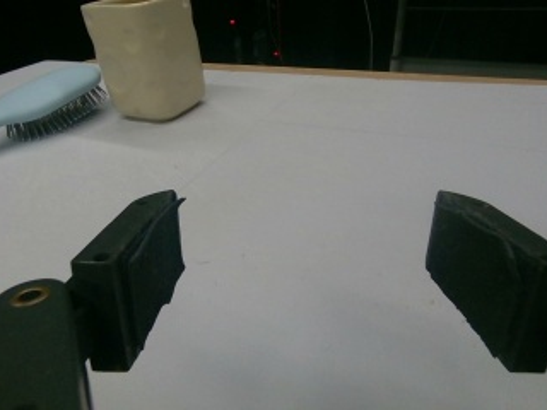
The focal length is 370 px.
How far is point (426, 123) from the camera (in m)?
0.323
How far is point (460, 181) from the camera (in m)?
0.246
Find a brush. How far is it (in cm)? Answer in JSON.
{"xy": [41, 106], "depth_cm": 34.8}
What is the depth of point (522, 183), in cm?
23.9
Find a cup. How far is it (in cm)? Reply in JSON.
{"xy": [142, 36], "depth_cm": 32.0}
